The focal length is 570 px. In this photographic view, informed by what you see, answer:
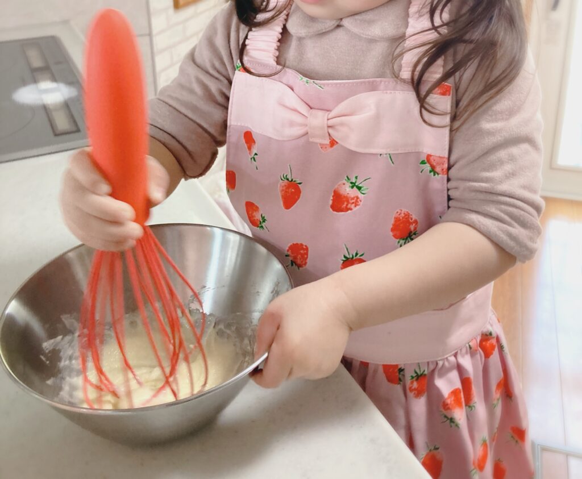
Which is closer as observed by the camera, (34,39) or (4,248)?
(4,248)

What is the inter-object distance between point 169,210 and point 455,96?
1.28 ft

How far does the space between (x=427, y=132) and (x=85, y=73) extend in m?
0.33

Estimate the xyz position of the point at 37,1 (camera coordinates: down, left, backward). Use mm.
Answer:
(-479, 512, -1155)

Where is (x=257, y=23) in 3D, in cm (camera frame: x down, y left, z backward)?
(-24, 4, -63)

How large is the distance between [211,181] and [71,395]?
40.8 inches

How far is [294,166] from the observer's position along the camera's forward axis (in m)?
0.63

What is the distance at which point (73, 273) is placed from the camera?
0.55 metres

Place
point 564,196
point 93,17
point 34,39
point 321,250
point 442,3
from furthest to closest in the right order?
point 564,196 > point 34,39 > point 321,250 > point 442,3 > point 93,17

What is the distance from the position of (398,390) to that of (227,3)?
0.49 m

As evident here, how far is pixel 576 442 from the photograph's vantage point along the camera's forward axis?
4.00 ft

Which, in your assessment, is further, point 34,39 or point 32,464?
point 34,39

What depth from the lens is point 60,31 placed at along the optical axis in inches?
46.8

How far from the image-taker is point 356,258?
63cm

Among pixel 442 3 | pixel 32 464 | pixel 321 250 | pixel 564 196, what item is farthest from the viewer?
pixel 564 196

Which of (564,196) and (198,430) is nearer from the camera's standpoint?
(198,430)

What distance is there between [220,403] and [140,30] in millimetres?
1081

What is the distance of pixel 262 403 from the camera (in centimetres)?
50

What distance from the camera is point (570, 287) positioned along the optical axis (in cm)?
163

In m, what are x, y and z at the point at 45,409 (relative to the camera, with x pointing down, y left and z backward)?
(0.15, 0.21, -0.49)

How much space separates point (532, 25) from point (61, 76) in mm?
1465

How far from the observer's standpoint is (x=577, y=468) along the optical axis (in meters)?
1.16

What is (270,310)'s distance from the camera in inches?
18.6
